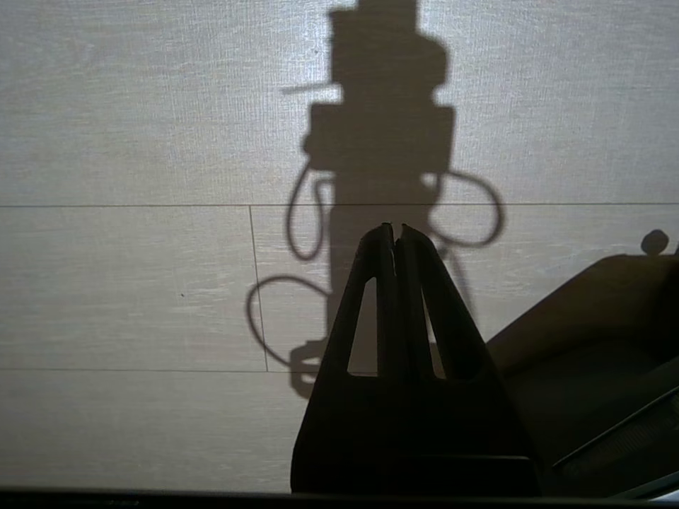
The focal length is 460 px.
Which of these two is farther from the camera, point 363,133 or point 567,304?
point 567,304

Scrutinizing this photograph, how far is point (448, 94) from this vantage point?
0.401 meters

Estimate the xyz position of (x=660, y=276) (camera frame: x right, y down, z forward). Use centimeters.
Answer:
(32.8, 2.3, 45.8)

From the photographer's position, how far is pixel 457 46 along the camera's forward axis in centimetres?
38.6

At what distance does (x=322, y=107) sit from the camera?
16.13 inches

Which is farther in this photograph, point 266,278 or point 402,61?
point 266,278

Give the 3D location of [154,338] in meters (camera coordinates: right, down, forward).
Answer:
(-0.205, 0.093, 0.516)

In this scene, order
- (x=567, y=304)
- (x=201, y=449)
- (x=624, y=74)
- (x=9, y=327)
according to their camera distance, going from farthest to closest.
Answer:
(x=201, y=449) → (x=9, y=327) → (x=567, y=304) → (x=624, y=74)

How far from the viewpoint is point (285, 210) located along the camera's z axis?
449 mm

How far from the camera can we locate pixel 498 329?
490 mm

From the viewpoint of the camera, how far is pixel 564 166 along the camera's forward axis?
1.377 feet

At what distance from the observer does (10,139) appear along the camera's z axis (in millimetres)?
438

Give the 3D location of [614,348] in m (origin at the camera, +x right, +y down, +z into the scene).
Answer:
(0.287, 0.098, 0.470)

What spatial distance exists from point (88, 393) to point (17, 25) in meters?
0.392

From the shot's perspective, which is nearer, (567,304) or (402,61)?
(402,61)

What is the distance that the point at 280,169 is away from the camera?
43.3 cm

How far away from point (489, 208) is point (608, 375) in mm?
194

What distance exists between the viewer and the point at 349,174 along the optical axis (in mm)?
432

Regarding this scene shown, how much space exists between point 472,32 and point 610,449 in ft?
1.087

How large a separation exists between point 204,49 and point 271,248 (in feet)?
0.617

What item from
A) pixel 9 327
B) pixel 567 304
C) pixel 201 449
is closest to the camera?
pixel 567 304

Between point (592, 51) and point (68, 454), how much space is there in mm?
738

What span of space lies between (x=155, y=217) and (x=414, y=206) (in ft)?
0.828
